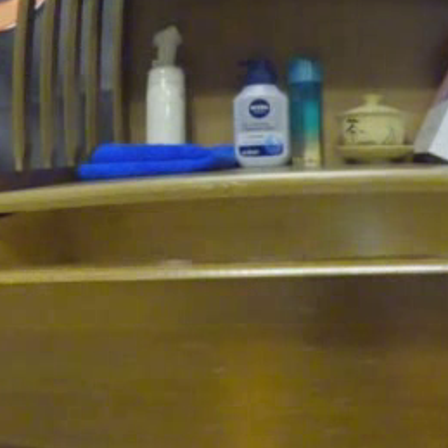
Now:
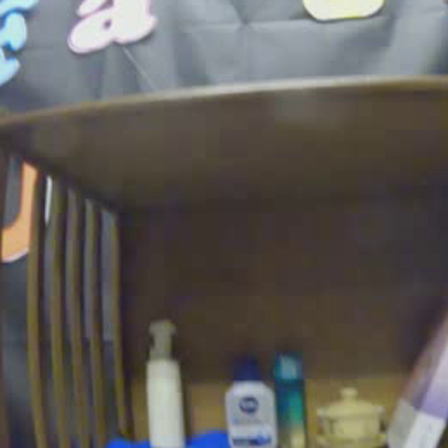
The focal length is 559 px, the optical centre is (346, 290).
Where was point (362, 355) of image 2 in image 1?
[387, 69]
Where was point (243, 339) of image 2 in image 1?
[255, 51]
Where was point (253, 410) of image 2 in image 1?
[264, 115]
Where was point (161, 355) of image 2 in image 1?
[164, 63]
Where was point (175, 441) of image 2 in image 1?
[174, 140]
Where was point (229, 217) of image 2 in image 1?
out of view
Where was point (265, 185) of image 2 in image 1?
out of view
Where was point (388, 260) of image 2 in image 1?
out of view
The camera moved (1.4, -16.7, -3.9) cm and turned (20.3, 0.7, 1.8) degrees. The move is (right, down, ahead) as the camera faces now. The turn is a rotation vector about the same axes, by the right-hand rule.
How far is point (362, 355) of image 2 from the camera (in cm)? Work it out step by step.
Match in image 1: (387, 69)
Lens distortion: too large to triangulate
Depth ~ 72.0 cm
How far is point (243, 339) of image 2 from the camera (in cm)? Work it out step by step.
Match in image 1: (255, 51)
Lens distortion: too large to triangulate
Depth ~ 72.0 cm
